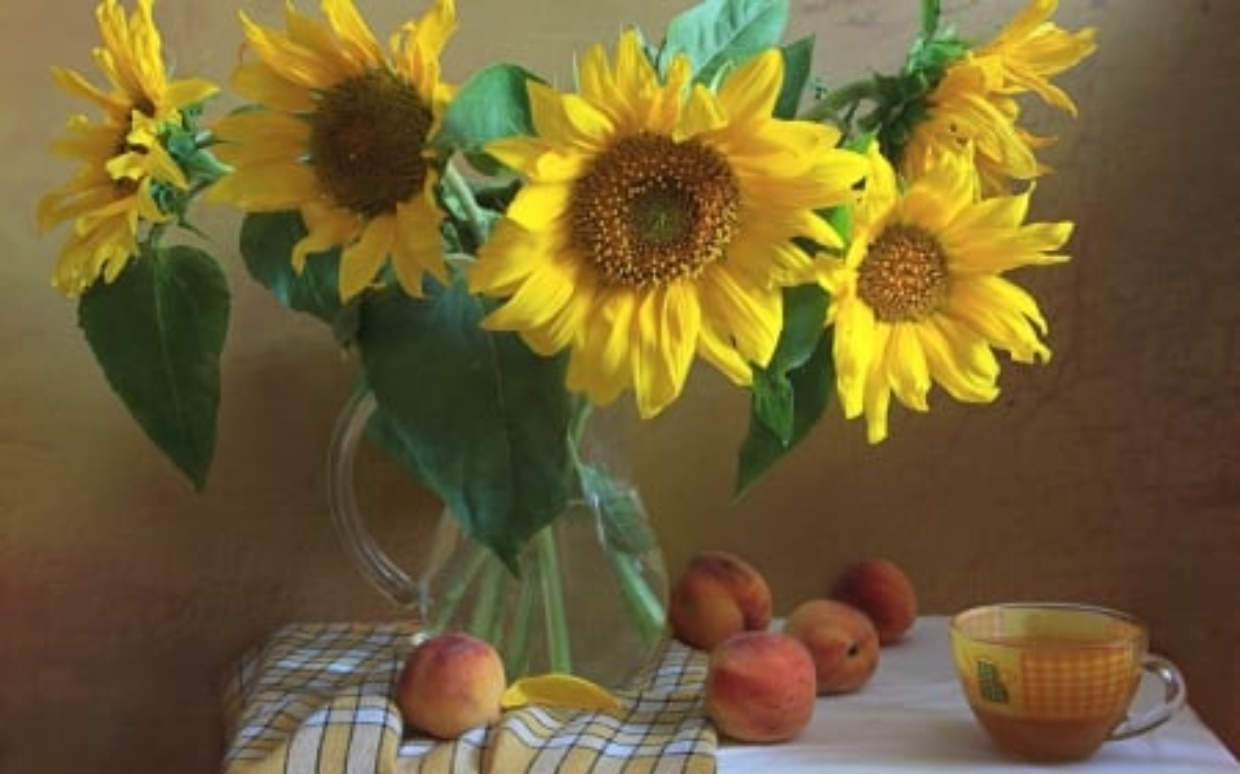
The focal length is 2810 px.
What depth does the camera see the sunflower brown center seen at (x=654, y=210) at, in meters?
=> Approximately 1.469 meters
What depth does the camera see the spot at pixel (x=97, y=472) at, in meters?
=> Approximately 1.942 meters
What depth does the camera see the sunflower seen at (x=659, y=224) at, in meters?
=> Approximately 1.469 meters
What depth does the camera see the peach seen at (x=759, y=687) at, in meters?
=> Approximately 1.618 meters
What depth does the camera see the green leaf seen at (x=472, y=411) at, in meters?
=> Approximately 1.532 meters
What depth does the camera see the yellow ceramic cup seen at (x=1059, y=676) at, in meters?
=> Approximately 1.571 meters
